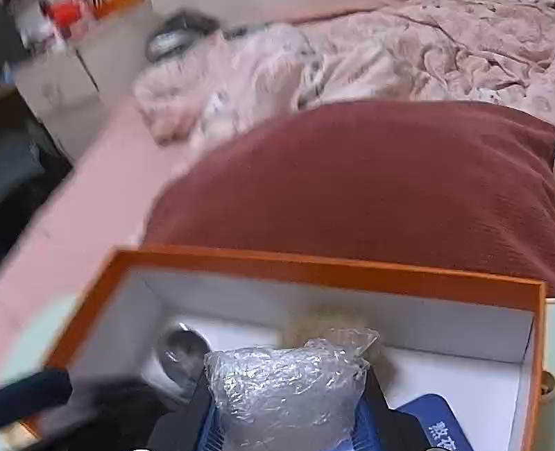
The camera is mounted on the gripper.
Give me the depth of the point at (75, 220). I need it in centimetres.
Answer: ~86.2 centimetres
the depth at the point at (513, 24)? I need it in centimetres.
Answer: ~71.8 centimetres
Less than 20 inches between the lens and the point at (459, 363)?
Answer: Yes
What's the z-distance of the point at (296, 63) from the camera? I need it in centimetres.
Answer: ~55.9 centimetres
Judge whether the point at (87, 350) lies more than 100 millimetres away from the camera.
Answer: Yes
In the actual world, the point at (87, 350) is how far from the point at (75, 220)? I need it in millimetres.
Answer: ~706 millimetres
